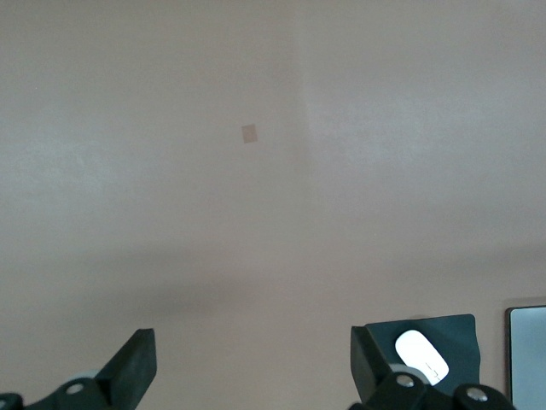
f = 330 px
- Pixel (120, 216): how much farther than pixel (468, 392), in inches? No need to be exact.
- 19 inches
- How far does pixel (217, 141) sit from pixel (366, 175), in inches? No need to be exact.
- 10 inches
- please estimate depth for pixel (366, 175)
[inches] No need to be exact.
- 23 inches
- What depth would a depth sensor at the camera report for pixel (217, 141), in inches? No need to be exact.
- 22 inches
